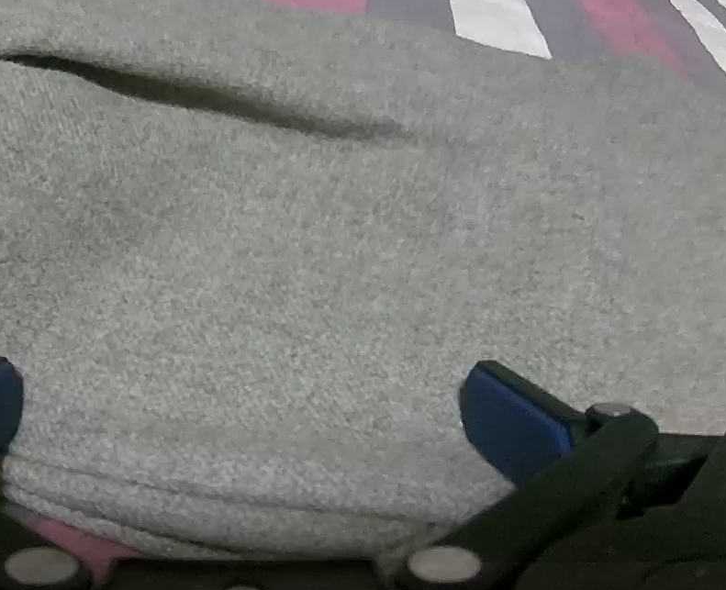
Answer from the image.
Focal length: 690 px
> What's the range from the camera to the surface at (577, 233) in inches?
Looking through the camera, the surface at (577, 233) is about 8.0in away.
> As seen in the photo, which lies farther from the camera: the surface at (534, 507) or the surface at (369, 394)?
Comparing the surface at (534, 507) with the surface at (369, 394), the object at greater depth is the surface at (369, 394).
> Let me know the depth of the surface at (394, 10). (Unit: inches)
The distance between the lens and the surface at (394, 10) is 13.2in.
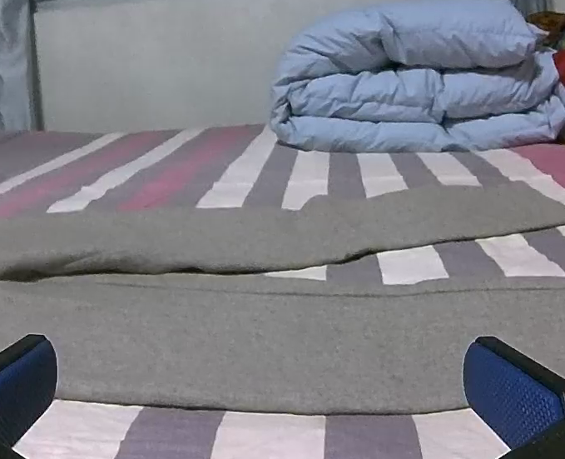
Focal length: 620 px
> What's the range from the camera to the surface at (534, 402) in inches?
Looking through the camera, the surface at (534, 402) is about 3.9in away.
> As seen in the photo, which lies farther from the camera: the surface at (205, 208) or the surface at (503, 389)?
Comparing the surface at (205, 208) with the surface at (503, 389), the object at greater depth is the surface at (205, 208).
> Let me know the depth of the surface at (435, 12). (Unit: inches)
The distance between the lens and the surface at (435, 12) is 40.3in.
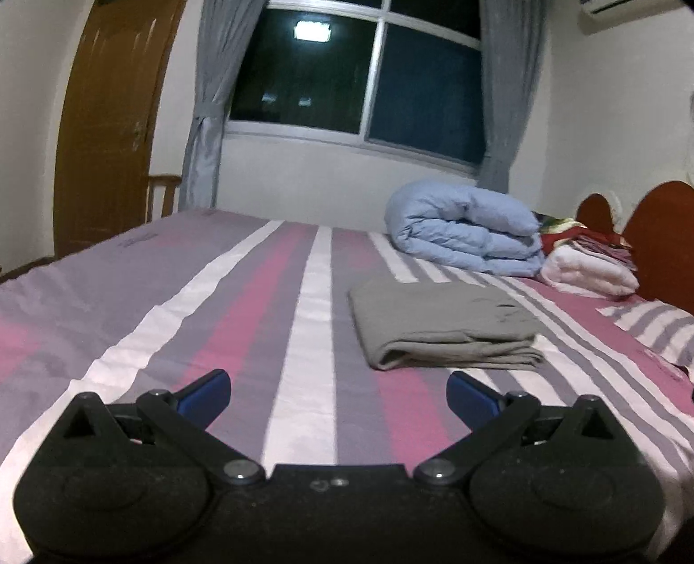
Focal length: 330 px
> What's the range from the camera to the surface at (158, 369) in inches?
Looking through the camera, the surface at (158, 369) is about 11.8in away.
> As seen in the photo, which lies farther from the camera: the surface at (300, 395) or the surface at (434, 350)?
Comparing the surface at (300, 395) with the surface at (434, 350), the object at greater depth is the surface at (434, 350).
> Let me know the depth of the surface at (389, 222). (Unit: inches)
The distance between the lens and the surface at (389, 222) is 49.3in.
